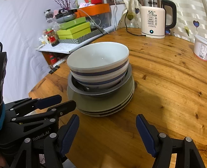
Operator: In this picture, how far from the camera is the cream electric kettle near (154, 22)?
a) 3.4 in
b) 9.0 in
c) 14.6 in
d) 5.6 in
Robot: c) 14.6 in
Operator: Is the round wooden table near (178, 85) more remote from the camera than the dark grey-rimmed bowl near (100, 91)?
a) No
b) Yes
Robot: b) Yes
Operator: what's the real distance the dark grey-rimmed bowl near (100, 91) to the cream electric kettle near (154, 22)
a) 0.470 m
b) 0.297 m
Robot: a) 0.470 m
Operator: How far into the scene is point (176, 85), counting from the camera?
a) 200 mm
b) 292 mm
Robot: a) 200 mm
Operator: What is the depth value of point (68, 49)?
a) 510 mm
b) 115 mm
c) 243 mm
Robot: a) 510 mm
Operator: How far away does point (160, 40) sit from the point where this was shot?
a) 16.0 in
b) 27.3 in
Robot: a) 16.0 in
